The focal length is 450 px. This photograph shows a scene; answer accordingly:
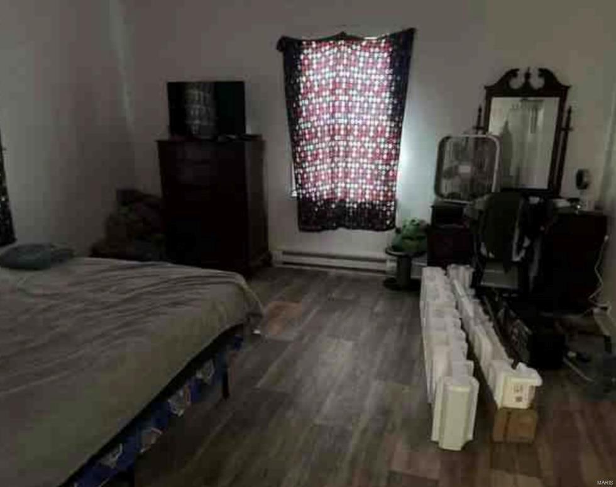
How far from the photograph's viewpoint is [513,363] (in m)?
2.29

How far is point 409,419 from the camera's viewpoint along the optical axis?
215cm

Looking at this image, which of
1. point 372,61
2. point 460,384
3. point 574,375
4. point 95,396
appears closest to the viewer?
point 95,396

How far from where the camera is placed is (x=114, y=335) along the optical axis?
5.32 feet

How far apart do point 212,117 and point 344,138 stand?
113cm

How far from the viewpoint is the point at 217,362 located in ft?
7.00

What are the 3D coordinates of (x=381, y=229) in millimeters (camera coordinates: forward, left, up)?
(3986, -649, 124)

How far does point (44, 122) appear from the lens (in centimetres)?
355

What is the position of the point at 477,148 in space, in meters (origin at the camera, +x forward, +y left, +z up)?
(3.60, -1.34, 0.76)

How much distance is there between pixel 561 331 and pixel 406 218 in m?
1.63

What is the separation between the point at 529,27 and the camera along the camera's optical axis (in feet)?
11.0

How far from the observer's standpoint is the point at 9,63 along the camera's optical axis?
322cm

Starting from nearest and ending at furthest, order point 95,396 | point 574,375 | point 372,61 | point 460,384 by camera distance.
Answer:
point 95,396 < point 460,384 < point 574,375 < point 372,61

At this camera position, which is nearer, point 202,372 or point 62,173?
point 202,372

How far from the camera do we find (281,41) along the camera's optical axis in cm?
385

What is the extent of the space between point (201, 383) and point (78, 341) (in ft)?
1.99

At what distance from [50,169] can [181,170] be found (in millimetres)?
1013

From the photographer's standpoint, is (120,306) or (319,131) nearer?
(120,306)

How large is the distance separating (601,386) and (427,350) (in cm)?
91

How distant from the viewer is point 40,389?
4.23ft

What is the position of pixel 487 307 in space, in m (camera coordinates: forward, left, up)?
(3.05, -1.21, -0.43)

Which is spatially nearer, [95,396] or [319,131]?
[95,396]

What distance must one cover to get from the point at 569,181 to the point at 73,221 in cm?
409
